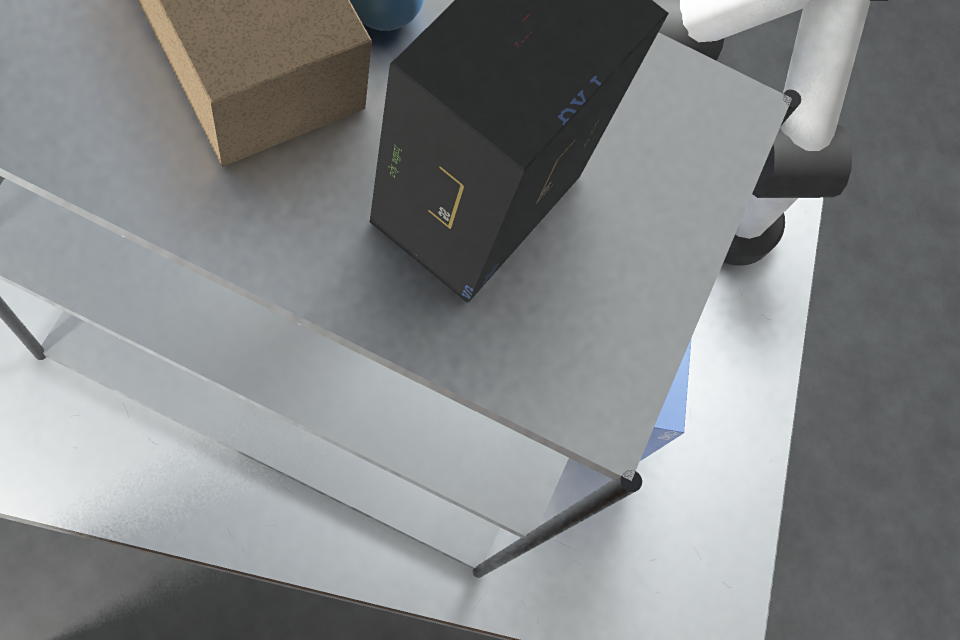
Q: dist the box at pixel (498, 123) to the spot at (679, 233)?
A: about 20 cm
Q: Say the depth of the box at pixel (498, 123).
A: about 42 cm
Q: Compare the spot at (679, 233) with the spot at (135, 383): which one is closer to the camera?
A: the spot at (679, 233)
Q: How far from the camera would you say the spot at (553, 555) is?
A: about 107 cm
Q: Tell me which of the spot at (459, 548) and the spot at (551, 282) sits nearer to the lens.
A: the spot at (551, 282)
